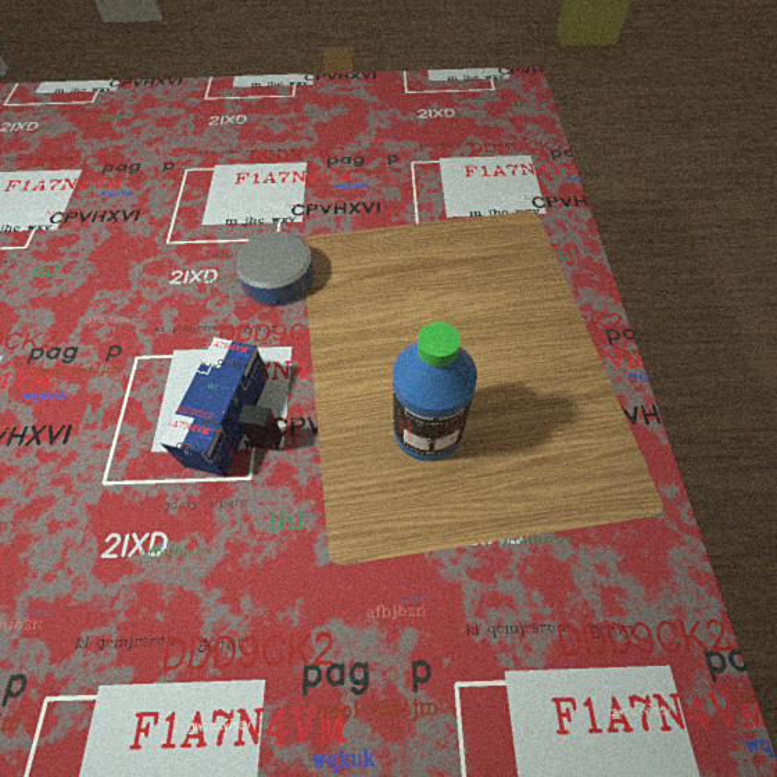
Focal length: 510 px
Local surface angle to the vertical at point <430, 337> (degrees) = 90
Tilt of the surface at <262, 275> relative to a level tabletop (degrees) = 1
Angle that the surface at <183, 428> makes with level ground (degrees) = 0
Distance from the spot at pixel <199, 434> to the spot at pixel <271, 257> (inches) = 8.9
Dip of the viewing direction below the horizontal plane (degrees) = 60
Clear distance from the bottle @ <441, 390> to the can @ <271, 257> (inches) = 7.1
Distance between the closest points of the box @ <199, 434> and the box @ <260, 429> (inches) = 0.5
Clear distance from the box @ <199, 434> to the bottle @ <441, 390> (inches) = 5.4
